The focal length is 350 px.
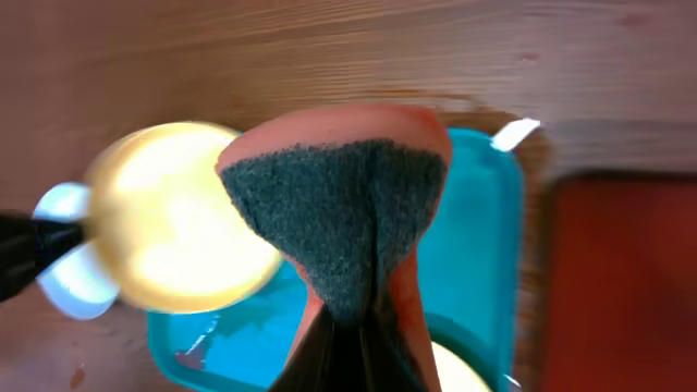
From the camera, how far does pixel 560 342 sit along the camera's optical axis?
28.4cm

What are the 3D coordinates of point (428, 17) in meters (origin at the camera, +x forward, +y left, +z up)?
(0.304, -0.072, 0.153)

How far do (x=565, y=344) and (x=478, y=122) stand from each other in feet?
0.64

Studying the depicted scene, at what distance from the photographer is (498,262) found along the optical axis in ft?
0.97

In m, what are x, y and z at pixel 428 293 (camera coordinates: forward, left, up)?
(0.321, -0.075, -0.090)

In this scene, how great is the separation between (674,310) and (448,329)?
164 millimetres

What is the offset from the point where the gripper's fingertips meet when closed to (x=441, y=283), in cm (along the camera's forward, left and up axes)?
(22.1, -8.6, -4.5)

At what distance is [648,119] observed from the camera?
25.4 cm

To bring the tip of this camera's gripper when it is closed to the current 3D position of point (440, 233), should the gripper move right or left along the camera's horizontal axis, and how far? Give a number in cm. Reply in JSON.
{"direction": "right", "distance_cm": 8.4}

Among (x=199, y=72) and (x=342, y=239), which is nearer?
(x=342, y=239)

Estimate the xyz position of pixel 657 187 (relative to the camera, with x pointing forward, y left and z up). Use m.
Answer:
(0.254, -0.226, 0.005)

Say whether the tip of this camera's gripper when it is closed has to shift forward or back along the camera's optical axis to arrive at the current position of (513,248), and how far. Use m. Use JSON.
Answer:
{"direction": "forward", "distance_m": 0.198}

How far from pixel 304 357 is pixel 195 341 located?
0.43 meters

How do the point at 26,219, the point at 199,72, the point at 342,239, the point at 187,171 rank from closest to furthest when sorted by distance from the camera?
the point at 342,239 → the point at 26,219 → the point at 187,171 → the point at 199,72

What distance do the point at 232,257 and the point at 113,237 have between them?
0.376ft

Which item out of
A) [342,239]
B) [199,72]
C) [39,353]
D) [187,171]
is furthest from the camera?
[39,353]

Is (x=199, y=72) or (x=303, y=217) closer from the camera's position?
(x=303, y=217)

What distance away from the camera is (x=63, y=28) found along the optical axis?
0.48 metres

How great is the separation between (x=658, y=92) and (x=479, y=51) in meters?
0.13

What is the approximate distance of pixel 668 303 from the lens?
25.6 centimetres

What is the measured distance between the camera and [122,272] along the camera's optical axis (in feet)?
1.11

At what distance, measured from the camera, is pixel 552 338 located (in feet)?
0.94

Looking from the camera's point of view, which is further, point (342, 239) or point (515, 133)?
point (515, 133)

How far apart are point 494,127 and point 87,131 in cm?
50.9

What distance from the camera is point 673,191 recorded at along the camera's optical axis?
0.822 feet

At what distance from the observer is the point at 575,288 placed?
277 mm

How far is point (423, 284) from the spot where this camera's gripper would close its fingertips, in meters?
0.24
